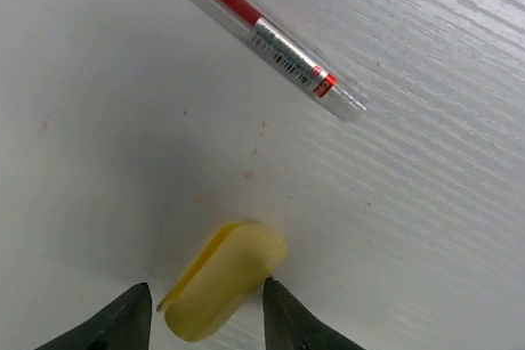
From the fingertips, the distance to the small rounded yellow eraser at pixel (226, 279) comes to 1 cm.
